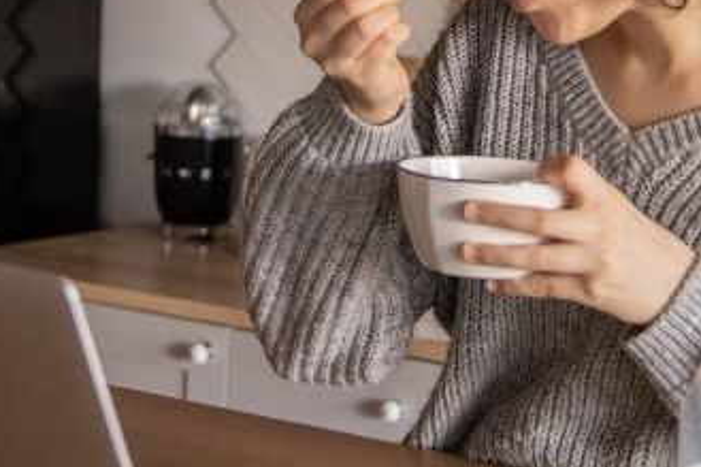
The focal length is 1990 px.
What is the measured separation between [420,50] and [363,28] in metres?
1.72

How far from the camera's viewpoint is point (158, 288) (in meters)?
2.88

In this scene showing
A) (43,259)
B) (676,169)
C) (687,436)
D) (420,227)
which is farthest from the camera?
(43,259)

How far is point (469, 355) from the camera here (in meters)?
1.67

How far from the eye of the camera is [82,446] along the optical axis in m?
0.96

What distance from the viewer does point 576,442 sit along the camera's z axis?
154 centimetres

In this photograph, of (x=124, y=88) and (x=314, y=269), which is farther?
(x=124, y=88)

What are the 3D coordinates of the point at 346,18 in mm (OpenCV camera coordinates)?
(-3, -158, 1454)

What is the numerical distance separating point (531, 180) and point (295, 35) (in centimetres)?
205

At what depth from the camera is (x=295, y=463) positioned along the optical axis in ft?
4.74

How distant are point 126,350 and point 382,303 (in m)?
1.31

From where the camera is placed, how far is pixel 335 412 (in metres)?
2.72

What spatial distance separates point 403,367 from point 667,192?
3.56 ft

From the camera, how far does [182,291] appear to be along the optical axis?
2.86 metres

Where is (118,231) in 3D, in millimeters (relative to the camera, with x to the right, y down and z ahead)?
(-400, -4, 3440)

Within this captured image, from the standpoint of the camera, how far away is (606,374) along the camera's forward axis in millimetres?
1562

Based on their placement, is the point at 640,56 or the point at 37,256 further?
the point at 37,256

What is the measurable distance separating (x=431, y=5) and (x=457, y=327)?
150 cm

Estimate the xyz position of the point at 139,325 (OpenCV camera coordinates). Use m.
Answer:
(-0.30, 0.13, 2.88)

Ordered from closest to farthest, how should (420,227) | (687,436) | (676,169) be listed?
(687,436) < (420,227) < (676,169)

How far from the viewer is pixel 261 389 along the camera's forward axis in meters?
2.79

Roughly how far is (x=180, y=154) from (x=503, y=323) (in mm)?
1626

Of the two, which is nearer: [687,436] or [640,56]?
[687,436]
